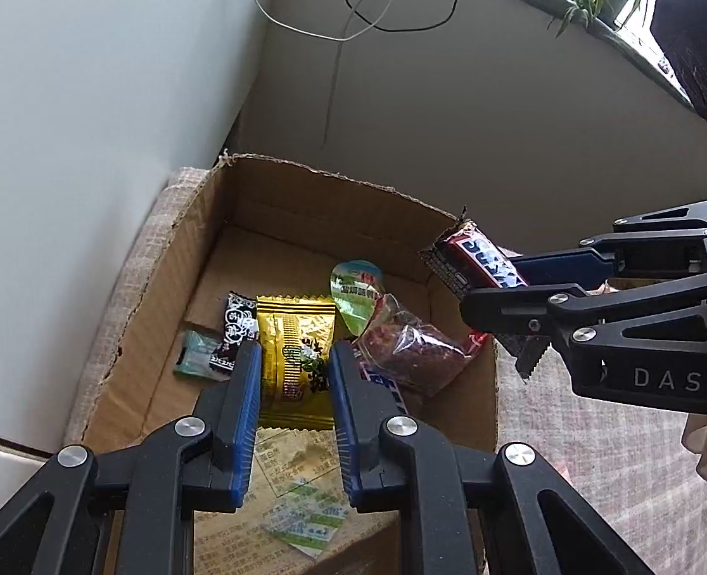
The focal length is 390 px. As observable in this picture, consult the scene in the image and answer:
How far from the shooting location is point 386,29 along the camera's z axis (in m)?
0.49

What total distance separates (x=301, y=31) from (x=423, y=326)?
0.51 metres

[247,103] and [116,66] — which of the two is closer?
[116,66]

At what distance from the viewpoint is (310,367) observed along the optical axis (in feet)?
0.40

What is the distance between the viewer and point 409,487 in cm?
6.7

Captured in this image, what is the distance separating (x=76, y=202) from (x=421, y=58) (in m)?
0.55

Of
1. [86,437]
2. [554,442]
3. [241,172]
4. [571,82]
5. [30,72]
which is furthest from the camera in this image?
[571,82]

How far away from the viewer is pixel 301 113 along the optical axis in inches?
24.51

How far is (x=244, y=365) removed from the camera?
103 mm

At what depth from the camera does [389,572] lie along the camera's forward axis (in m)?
0.17

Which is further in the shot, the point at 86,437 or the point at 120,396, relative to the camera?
the point at 120,396

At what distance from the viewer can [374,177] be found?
2.388 feet

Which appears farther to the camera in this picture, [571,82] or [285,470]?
[571,82]

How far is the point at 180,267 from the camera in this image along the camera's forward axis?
18.9 centimetres

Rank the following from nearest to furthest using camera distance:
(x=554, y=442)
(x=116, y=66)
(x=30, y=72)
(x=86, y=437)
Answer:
(x=30, y=72)
(x=86, y=437)
(x=116, y=66)
(x=554, y=442)

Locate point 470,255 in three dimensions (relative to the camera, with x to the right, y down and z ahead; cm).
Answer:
(4.9, -1.2, 15.8)

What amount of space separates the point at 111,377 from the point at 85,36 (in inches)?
5.67

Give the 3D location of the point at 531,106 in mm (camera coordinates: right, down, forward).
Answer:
(322, -302, 577)

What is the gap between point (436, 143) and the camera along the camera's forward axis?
65.9cm

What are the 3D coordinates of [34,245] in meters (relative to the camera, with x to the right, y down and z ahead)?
(-0.130, -0.014, 0.120)

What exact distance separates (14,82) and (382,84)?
1.906 ft

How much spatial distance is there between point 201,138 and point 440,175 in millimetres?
491
